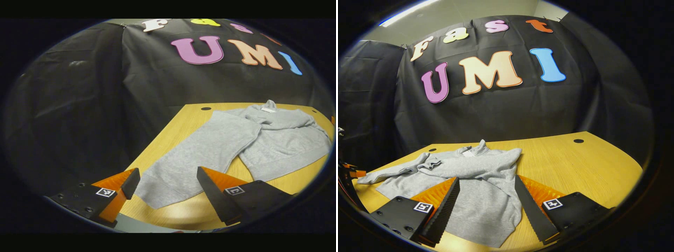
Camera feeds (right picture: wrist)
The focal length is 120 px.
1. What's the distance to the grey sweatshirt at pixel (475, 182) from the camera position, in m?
~0.280 m.
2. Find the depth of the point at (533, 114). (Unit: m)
~0.645 m.
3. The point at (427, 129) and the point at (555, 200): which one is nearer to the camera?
The point at (555, 200).
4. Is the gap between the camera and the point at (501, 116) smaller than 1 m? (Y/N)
Y.
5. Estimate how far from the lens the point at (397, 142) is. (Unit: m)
~0.733 m.
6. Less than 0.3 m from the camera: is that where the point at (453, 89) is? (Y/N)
N.
